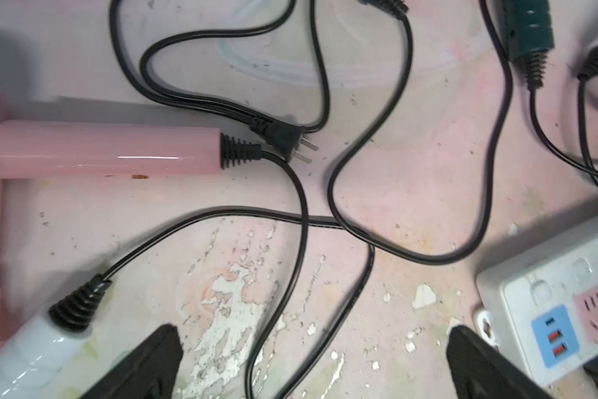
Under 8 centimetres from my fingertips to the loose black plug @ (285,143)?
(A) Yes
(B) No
B
